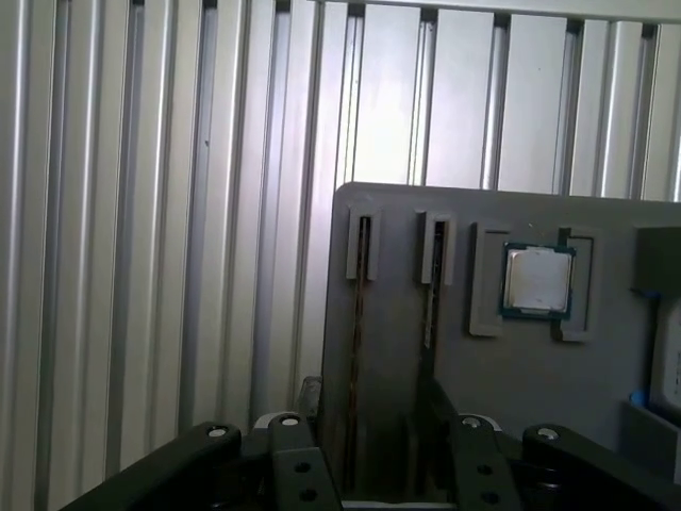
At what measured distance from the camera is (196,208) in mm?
230

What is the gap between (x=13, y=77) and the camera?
0.228 m

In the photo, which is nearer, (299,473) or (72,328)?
(299,473)

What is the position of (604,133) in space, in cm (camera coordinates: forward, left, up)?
(22.3, -14.1, 6.8)

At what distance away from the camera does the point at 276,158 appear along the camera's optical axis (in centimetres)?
22.8

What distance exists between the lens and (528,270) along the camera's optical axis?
8.19 inches

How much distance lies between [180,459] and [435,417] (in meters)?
0.068

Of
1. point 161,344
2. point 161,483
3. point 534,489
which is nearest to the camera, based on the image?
point 161,483

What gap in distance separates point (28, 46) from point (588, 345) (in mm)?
344

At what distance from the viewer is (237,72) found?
22.6 centimetres

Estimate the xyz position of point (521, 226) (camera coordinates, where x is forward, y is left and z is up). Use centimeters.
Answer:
(21.7, -9.4, 1.8)

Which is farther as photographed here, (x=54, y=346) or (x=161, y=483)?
(x=54, y=346)

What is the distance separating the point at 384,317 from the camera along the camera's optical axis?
0.730 ft

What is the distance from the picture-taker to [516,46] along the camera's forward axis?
8.77 inches

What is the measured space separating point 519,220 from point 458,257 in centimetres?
3.7

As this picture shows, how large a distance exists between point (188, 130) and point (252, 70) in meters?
0.047

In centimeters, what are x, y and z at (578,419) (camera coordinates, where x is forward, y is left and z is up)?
(22.2, -12.7, -8.5)

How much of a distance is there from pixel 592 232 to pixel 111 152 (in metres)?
0.256

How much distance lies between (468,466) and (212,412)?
179 millimetres

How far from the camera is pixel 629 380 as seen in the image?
22.1cm

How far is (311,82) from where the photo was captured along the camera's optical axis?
0.741ft

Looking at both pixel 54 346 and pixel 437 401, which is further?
pixel 54 346

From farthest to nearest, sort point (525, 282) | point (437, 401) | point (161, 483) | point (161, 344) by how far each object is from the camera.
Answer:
1. point (161, 344)
2. point (525, 282)
3. point (437, 401)
4. point (161, 483)
